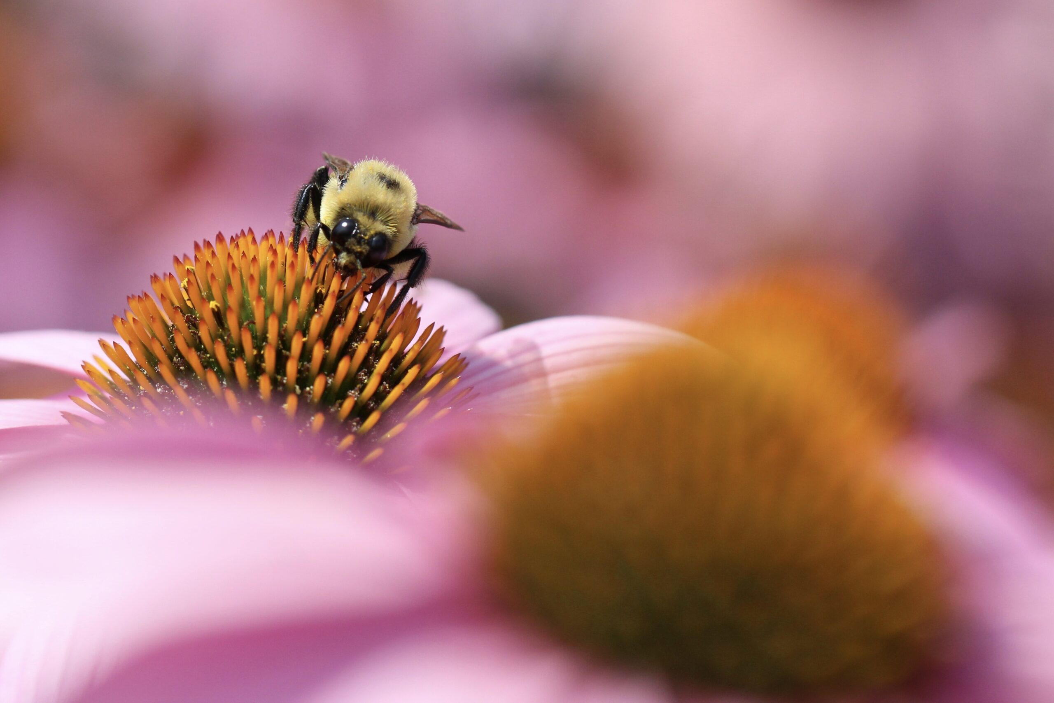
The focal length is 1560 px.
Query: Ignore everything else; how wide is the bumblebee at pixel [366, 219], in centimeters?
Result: 0.9
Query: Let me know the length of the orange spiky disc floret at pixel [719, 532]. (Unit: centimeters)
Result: 3.1
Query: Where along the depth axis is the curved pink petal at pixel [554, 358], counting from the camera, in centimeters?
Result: 12.0
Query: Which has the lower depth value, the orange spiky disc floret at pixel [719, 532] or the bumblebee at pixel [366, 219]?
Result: orange spiky disc floret
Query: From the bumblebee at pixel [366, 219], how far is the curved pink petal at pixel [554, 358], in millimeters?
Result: 18
